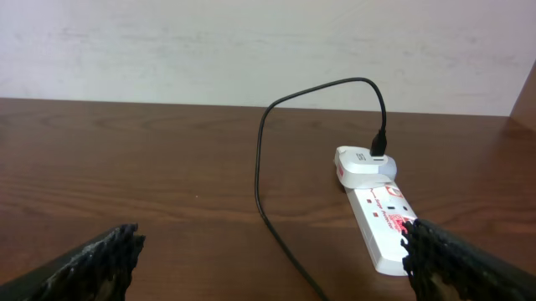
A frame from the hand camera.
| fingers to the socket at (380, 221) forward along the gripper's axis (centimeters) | 16.7 |
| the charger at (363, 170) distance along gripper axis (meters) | 0.222 |
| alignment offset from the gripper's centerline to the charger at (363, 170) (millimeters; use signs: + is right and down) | [120, 91] |
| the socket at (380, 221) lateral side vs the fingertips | right |
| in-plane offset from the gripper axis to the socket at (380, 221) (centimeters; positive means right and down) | [12.6, 12.5] |
